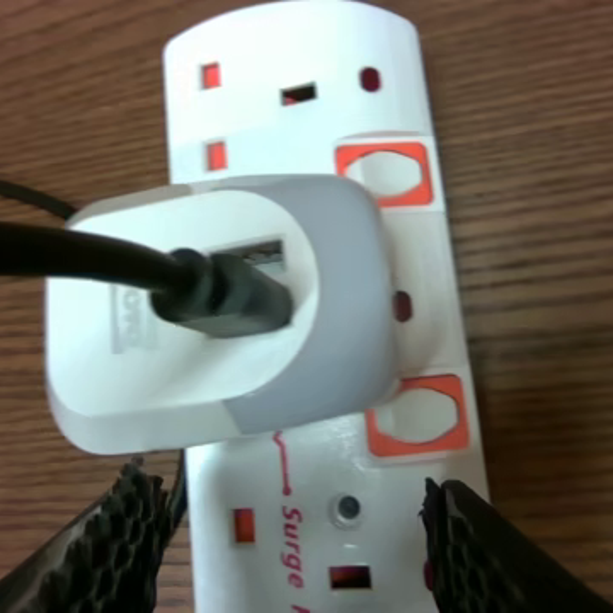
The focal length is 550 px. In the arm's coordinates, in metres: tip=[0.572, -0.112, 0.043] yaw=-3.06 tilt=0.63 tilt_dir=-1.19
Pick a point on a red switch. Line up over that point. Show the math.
Red switch: at (421, 418)
Where the gripper would land: (326, 486)
Offset right in the picture ≈ 0.019 m
Offset up in the picture ≈ 0.014 m
Picture right, in the arm's axes = (cos(yaw), sin(yaw)) = (cos(-3.06), sin(-3.06)) = (-0.997, -0.082)
Picture up, in the arm's axes = (-sin(yaw), cos(yaw)) = (0.082, -0.997)
Move = offset right · picture right + offset up · picture up = 0.019 · (-0.997, -0.082) + 0.014 · (0.082, -0.997) = (-0.018, -0.016) m
Goal = tip + move = (0.572, -0.112) + (-0.018, -0.016) = (0.554, -0.128) m
Length of the move = √((-0.018)² + (-0.016)²) = 0.024 m
Lined up before moving (within 0.02 m)? 0.024 ≥ 0.02, so no
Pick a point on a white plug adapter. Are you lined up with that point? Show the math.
White plug adapter: at (169, 387)
Where the gripper would land: (326, 486)
Offset right in the picture ≈ -0.021 m
Offset up in the picture ≈ 0.020 m
Picture right, in the arm's axes = (cos(yaw), sin(yaw)) = (cos(-3.06), sin(-3.06)) = (-0.997, -0.082)
Picture up, in the arm's axes = (-sin(yaw), cos(yaw)) = (0.082, -0.997)
Move = offset right · picture right + offset up · picture up = -0.021 · (-0.997, -0.082) + 0.020 · (0.082, -0.997) = (0.023, -0.018) m
Goal = tip + move = (0.572, -0.112) + (0.023, -0.018) = (0.595, -0.130) m
Length of the move = √(0.023² + (-0.018)²) = 0.029 m
Lined up (within 0.02 m)? 0.029 ≥ 0.02, so no
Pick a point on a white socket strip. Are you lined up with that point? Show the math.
White socket strip: at (309, 68)
Where the gripper would land: (326, 486)
Offset right in the picture ≈ -0.005 m
Offset up in the picture ≈ 0.097 m
Picture right, in the arm's axes = (cos(yaw), sin(yaw)) = (cos(-3.06), sin(-3.06)) = (-0.997, -0.082)
Picture up, in the arm's axes = (-sin(yaw), cos(yaw)) = (0.082, -0.997)
Move = offset right · picture right + offset up · picture up = -0.005 · (-0.997, -0.082) + 0.097 · (0.082, -0.997) = (0.013, -0.096) m
Goal = tip + move = (0.572, -0.112) + (0.013, -0.096) = (0.585, -0.208) m
Length of the move = √(0.013² + (-0.096)²) = 0.097 m
Lined up (within 0.02 m)? 0.097 ≥ 0.02, so no
